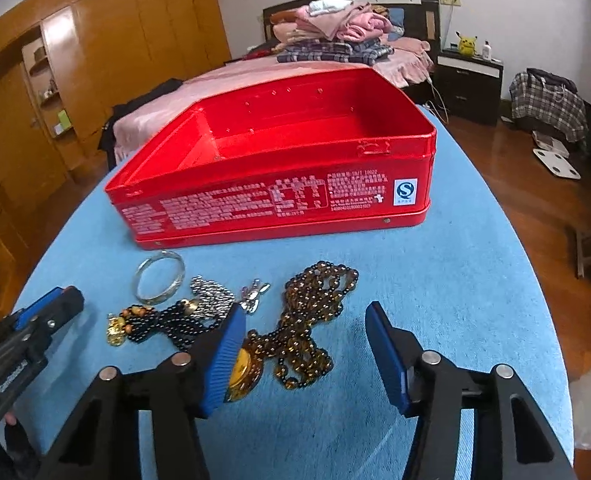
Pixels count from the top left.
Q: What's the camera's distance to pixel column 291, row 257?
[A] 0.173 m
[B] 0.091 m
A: [A] 0.173 m
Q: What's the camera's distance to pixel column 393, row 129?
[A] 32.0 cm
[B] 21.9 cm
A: [B] 21.9 cm
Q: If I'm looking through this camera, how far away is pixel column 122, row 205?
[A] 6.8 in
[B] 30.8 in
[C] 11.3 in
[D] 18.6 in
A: [A] 6.8 in
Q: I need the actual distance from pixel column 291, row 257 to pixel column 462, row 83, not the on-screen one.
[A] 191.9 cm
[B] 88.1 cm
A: [A] 191.9 cm
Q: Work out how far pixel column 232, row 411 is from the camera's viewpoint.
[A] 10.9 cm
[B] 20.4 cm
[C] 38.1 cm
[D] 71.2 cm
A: [A] 10.9 cm
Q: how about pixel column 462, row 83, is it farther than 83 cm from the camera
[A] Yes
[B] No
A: [A] Yes
